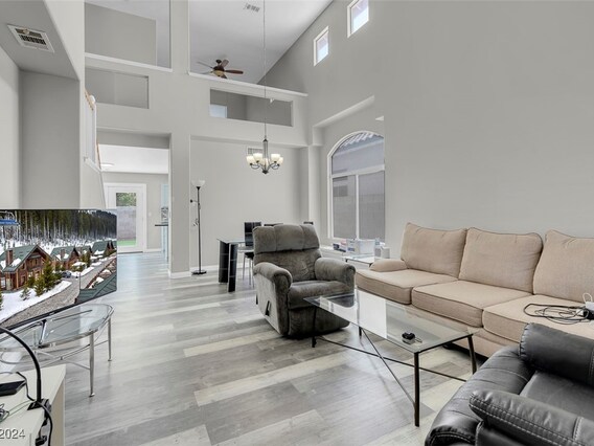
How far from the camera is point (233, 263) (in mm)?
4734

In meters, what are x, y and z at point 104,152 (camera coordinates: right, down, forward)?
(-3.80, -1.39, 6.01)

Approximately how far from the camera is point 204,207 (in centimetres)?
625

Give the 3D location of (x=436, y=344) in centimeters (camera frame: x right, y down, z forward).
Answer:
(82, 71, 177)

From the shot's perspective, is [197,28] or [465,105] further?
[197,28]

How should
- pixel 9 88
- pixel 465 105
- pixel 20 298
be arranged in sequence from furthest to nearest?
1. pixel 465 105
2. pixel 9 88
3. pixel 20 298

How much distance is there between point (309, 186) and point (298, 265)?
3.61m

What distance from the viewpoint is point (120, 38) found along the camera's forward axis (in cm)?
616

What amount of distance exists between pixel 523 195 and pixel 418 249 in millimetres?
1163

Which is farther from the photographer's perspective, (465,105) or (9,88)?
(465,105)

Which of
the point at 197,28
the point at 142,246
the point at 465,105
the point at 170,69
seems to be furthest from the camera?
the point at 142,246

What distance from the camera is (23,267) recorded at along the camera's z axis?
143cm

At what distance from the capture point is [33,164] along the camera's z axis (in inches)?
84.1

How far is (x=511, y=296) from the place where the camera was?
2432 millimetres

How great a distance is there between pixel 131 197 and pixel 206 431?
27.7ft

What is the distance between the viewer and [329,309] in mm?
2441

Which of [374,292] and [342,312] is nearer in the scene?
[342,312]

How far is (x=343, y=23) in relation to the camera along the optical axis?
565 centimetres

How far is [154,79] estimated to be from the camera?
545cm

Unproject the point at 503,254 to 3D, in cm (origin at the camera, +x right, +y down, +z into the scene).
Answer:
(190, 29, 277)

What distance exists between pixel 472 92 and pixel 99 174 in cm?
412

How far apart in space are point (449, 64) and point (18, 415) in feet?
14.9

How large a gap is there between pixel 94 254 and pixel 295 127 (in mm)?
5354
